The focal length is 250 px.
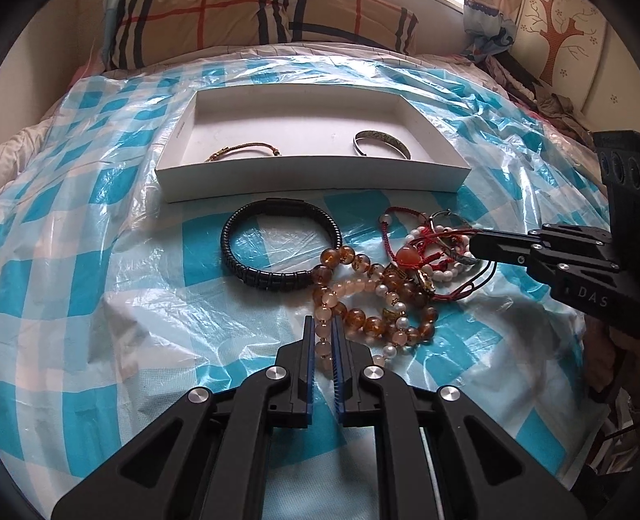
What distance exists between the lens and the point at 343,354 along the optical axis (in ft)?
0.29

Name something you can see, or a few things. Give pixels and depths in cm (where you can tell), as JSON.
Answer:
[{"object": "pale pink bead bracelet", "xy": [348, 286]}, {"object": "gold cord bracelet", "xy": [243, 149]}, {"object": "black braided bracelet", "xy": [280, 247]}, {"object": "amber bead bracelet", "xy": [361, 317]}, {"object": "white box", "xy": [312, 182], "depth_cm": 19.5}, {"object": "blue-and-white plastic sheet", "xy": [97, 260]}]

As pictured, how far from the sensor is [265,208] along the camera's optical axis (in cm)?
17.7

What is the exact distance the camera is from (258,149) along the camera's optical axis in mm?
225

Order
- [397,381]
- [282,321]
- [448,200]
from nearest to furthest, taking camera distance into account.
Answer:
[397,381]
[282,321]
[448,200]

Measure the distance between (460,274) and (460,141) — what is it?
202 mm

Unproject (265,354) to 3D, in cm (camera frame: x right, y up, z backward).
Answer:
(-2.7, -4.8, -11.8)

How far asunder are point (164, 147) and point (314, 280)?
167 millimetres

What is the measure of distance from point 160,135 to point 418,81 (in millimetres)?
601

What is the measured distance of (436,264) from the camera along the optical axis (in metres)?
0.17

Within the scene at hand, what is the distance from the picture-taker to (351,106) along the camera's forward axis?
30.1 centimetres

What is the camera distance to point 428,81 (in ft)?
1.70

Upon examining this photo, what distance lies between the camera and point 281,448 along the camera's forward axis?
0.263 ft

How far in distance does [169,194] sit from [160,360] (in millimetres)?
130

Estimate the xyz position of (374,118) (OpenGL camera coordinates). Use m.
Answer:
(0.074, 0.193, -0.299)

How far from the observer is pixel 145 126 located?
25.8 centimetres

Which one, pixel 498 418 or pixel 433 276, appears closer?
pixel 498 418

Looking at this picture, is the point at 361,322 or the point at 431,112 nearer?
the point at 361,322
